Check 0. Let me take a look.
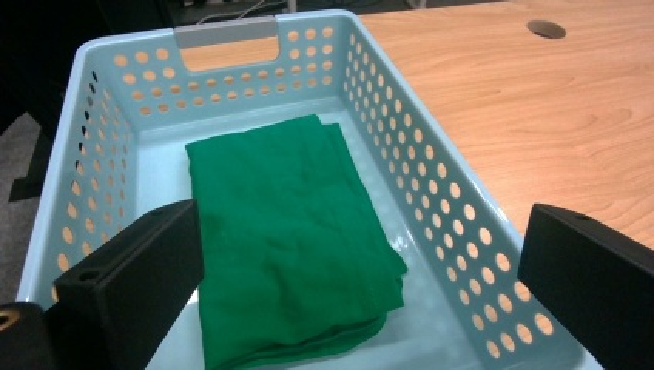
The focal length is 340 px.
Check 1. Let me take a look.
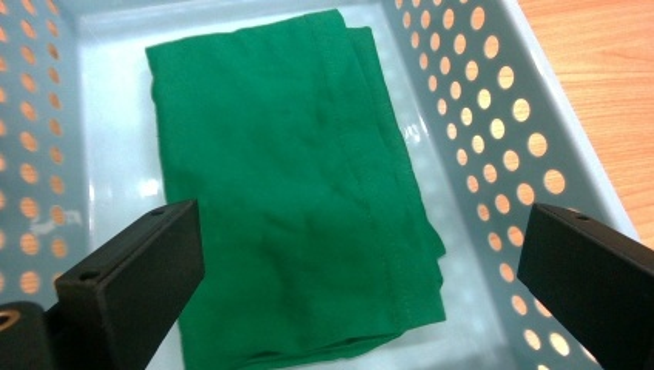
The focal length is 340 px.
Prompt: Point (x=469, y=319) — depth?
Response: ~16.9 centimetres

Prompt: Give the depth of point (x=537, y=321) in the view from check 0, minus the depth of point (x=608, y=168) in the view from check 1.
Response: -5.3 centimetres

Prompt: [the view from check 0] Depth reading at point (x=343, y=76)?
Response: ~31.6 centimetres

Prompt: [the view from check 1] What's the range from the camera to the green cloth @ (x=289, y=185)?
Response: ~15.8 centimetres

